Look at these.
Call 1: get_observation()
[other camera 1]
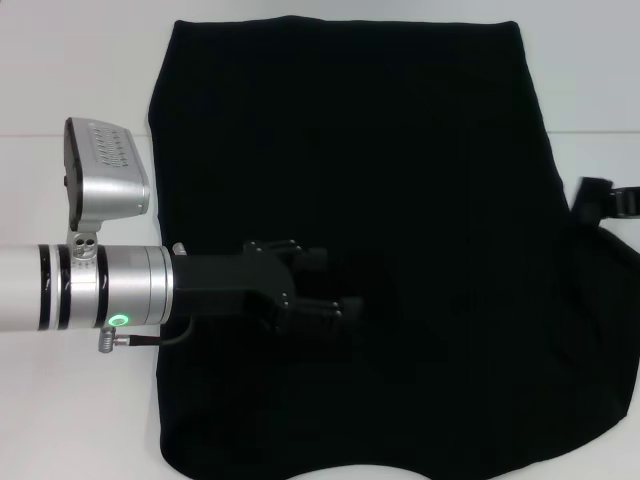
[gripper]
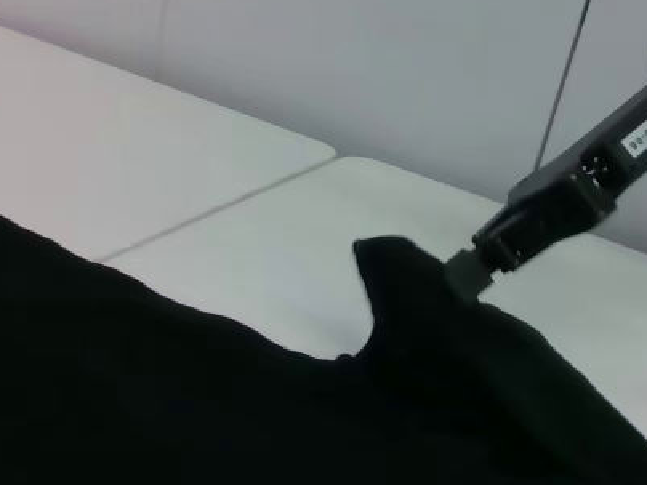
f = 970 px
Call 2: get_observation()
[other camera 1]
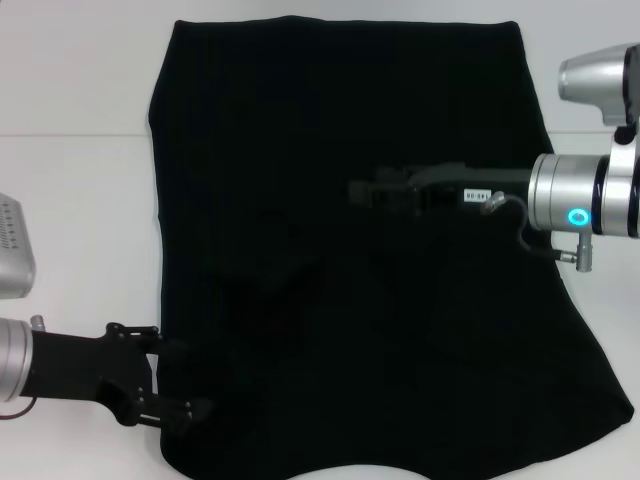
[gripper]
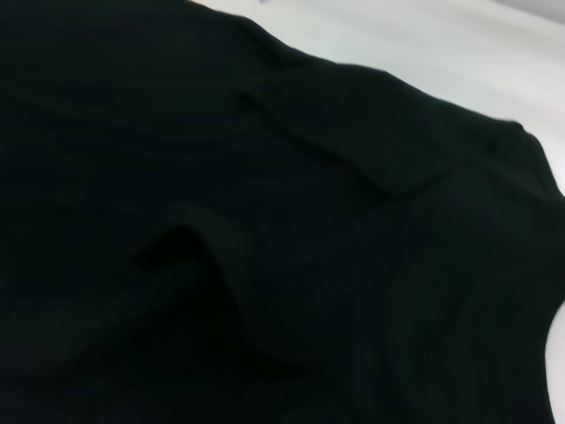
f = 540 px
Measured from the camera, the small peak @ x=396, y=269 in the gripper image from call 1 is 0.469 m away.
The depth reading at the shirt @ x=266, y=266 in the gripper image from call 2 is 0.319 m.
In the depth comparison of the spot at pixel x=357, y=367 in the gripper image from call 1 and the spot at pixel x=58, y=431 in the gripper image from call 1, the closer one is the spot at pixel x=58, y=431 in the gripper image from call 1.
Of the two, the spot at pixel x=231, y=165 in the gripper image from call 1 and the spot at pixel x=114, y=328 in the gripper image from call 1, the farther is the spot at pixel x=231, y=165 in the gripper image from call 1.
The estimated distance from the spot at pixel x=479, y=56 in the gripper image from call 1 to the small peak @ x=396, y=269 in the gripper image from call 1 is 0.403 m.
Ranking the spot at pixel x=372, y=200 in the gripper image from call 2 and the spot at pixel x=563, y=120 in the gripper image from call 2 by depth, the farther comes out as the spot at pixel x=563, y=120 in the gripper image from call 2.
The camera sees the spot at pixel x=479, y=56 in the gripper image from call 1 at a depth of 0.820 m.
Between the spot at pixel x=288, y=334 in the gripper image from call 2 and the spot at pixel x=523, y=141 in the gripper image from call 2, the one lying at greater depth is the spot at pixel x=523, y=141 in the gripper image from call 2.
